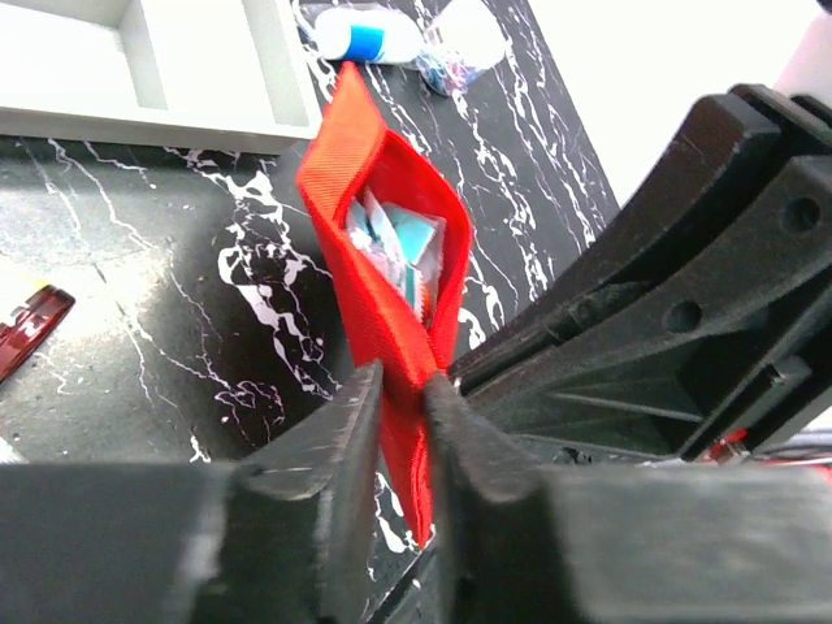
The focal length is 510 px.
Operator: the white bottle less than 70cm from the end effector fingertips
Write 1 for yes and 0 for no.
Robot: 1
